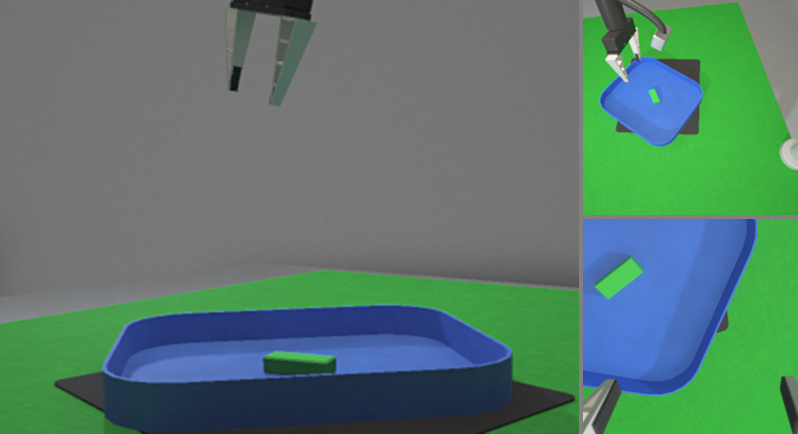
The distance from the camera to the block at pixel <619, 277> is 11.4 inches.
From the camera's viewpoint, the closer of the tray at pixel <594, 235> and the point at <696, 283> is the tray at pixel <594, 235>.
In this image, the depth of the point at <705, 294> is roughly 13.0 inches.
